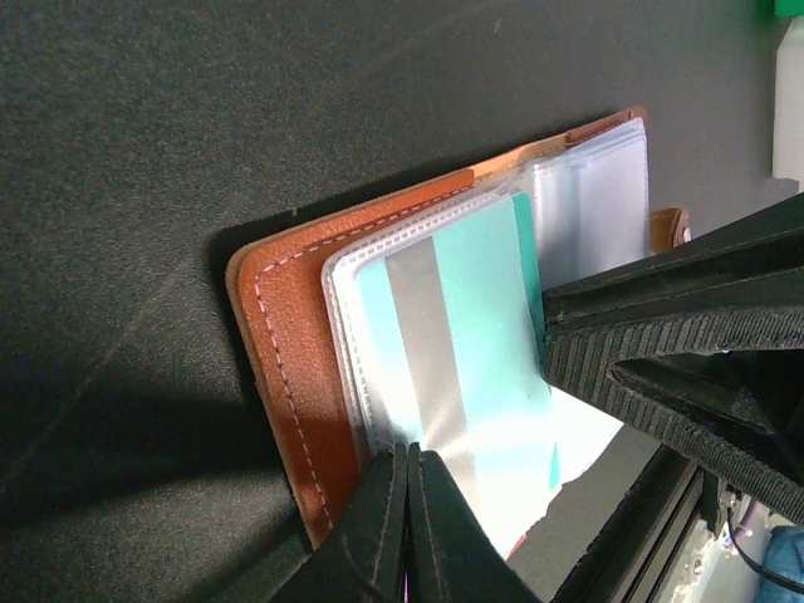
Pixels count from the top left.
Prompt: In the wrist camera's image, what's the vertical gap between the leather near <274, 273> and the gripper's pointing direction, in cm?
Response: Up: 4.3cm

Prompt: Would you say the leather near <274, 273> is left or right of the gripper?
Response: Left

